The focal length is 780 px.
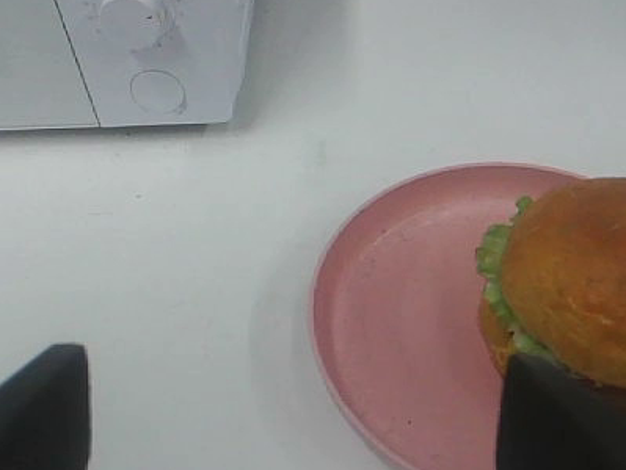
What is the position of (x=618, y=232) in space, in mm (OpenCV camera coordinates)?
(123, -1, 320)

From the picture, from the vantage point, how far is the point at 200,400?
409mm

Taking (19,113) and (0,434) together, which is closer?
(0,434)

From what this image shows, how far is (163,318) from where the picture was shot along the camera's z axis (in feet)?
1.453

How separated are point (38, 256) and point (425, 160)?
25.0 cm

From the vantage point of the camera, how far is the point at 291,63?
58.4 cm

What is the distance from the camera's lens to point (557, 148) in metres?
0.510

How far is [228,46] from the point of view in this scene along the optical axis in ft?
1.623

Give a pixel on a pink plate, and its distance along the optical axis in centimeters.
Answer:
(396, 321), 42.4 centimeters

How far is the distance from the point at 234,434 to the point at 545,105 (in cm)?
30.6

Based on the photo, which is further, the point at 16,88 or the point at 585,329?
the point at 16,88

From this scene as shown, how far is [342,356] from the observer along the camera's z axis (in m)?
0.411

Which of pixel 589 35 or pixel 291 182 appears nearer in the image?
pixel 291 182

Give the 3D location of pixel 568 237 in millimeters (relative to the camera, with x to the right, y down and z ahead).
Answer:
(106, 1, 327)

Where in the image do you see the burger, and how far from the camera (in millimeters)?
[623,284], 310 millimeters

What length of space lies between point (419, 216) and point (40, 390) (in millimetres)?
376

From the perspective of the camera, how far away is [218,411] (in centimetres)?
40.4

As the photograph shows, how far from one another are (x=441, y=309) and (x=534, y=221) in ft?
0.313

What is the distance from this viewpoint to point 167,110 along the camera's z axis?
51.3 cm
